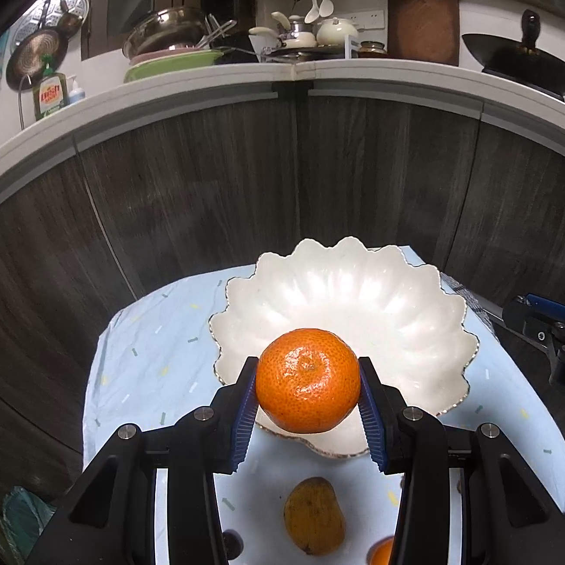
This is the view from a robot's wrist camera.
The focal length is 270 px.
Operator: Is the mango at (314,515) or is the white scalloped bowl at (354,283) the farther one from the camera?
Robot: The white scalloped bowl
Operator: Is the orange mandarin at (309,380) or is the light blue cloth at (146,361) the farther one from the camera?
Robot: The light blue cloth
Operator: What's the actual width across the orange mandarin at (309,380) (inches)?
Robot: 1.5 in
